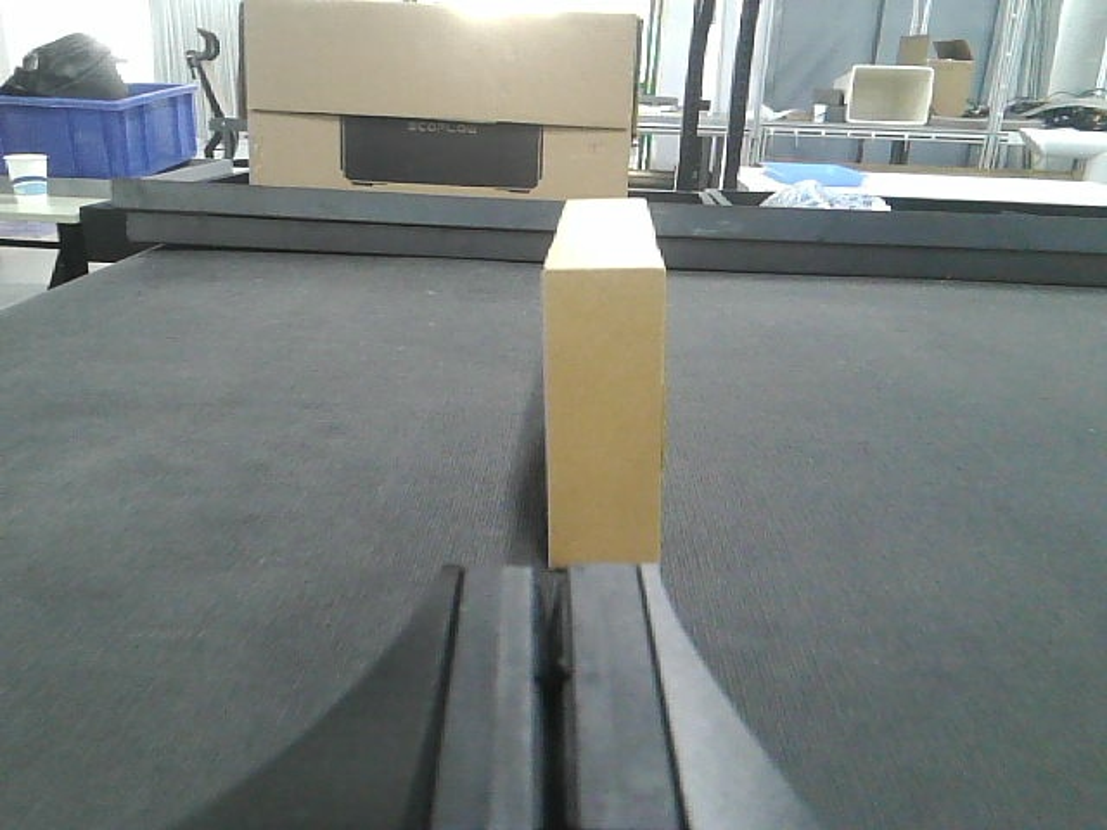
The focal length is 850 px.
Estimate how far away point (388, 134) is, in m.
1.054
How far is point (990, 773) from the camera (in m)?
0.304
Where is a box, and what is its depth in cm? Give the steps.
Position in the image: (606, 388)
Edge pixels: (543, 383), (665, 383)
Apparent size = 665 - 543 = 122 px
Physical size ≈ 5.4 cm
Depth = focal length * physical size / apparent size = 850 * 5.4 / 122 = 37.6 cm
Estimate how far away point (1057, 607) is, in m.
0.404
